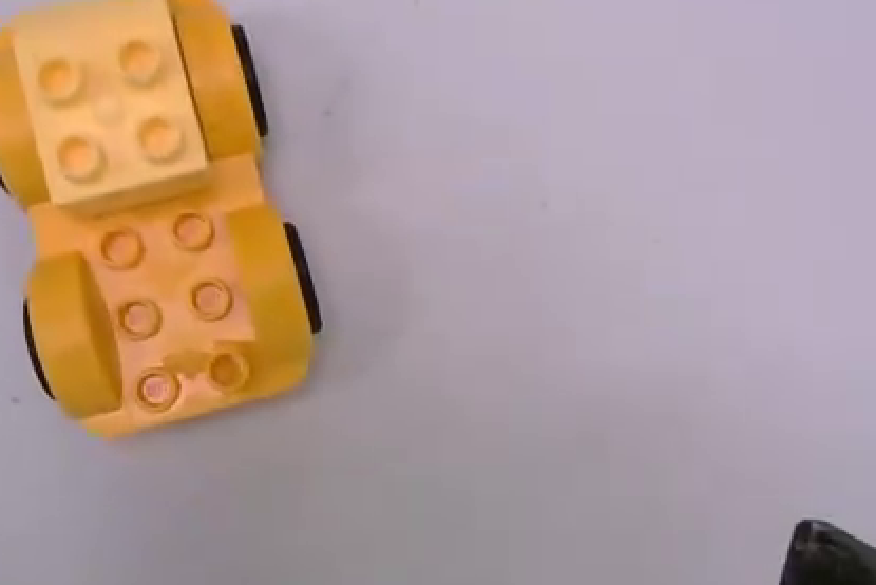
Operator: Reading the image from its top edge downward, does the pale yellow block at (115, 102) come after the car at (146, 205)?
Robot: no
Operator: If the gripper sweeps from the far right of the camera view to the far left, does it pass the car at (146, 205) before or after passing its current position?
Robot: after
